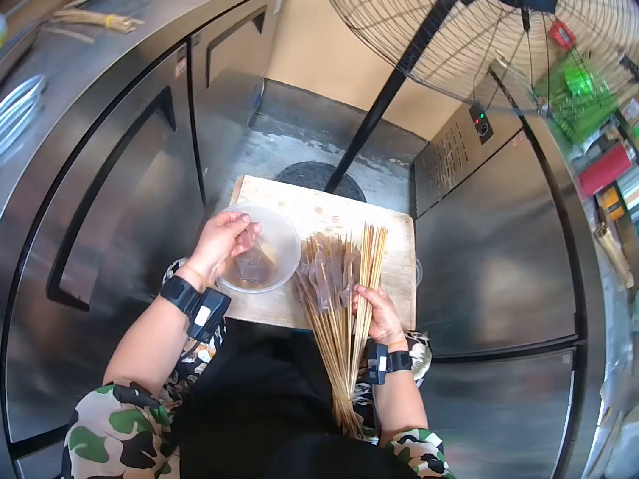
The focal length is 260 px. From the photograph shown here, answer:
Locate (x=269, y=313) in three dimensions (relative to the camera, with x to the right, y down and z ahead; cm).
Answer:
(-10.2, 15.2, 51.7)

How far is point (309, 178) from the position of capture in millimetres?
1067

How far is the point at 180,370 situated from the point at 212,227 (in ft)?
0.79

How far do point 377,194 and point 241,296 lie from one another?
2.990ft

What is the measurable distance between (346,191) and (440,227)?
432 mm

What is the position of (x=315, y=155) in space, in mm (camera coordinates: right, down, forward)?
(-17, -402, 1207)

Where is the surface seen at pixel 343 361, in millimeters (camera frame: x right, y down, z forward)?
(44, 220, 434)

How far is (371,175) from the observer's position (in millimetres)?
1281

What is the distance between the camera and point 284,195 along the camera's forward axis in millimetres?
624

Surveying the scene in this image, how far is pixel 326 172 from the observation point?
1.11 m

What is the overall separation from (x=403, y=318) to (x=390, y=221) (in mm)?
261

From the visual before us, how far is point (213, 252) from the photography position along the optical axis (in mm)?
342

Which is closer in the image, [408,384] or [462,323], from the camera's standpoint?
[408,384]

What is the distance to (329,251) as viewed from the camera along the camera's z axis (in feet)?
1.79

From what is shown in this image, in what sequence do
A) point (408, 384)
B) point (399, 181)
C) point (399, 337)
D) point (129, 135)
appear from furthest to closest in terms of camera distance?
point (399, 181) > point (399, 337) > point (408, 384) > point (129, 135)

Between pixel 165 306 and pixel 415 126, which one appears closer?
pixel 165 306

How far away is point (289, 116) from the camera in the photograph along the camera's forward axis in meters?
1.14

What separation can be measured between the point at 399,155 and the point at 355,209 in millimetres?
775

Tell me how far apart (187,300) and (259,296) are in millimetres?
236

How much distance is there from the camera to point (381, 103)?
0.57m

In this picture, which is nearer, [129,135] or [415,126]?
[129,135]

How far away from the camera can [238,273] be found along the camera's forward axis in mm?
513

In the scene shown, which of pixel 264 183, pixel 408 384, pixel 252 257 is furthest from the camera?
pixel 264 183
